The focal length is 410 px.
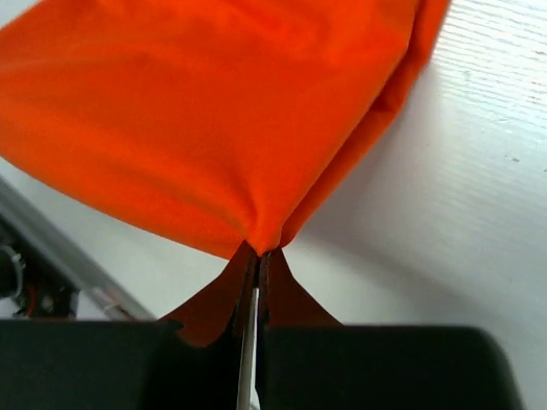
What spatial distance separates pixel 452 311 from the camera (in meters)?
0.23

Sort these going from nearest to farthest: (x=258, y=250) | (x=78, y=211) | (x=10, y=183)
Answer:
1. (x=258, y=250)
2. (x=78, y=211)
3. (x=10, y=183)

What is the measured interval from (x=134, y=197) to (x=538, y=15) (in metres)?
0.21

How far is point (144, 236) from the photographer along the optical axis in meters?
0.39

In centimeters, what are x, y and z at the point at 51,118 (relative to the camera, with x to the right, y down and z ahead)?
(-10.5, -4.1, 19.3)

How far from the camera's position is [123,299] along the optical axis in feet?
1.38

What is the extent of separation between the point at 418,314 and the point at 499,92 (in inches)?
5.29

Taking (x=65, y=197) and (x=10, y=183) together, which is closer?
(x=65, y=197)

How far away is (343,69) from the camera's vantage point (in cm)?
22.3

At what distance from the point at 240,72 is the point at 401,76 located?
0.09 meters

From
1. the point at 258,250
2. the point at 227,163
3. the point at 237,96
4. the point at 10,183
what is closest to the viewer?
the point at 258,250

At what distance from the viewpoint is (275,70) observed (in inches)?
9.14

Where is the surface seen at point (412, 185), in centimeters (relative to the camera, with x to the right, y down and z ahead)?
(8.2, -1.2, 24.0)

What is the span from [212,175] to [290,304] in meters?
0.09

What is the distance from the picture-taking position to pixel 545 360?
210 millimetres

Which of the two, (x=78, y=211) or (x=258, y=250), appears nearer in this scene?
(x=258, y=250)

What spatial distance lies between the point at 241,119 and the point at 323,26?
0.08 meters

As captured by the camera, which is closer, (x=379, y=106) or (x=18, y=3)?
(x=379, y=106)

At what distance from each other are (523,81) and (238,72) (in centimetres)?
15.1

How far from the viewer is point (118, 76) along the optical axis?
0.22m

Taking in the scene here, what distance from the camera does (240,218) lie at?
0.15m

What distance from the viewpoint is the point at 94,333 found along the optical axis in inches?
1.32

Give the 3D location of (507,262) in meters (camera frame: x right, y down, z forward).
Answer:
(0.126, 0.031, 0.216)
